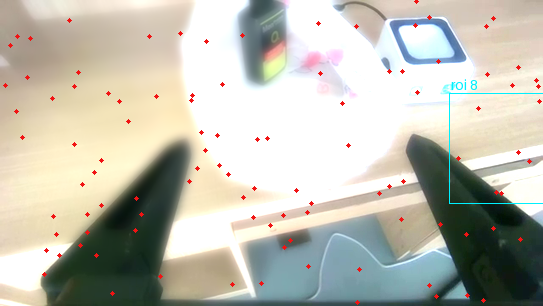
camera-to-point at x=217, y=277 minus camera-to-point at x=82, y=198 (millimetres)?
471 mm
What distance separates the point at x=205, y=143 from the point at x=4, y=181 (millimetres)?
229 mm
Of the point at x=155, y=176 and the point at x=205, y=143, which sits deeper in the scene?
the point at x=205, y=143
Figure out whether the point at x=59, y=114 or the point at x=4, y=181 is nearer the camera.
the point at x=4, y=181
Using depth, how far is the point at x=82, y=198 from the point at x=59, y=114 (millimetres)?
150 mm
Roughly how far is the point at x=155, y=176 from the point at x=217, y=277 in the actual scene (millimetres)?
746 mm
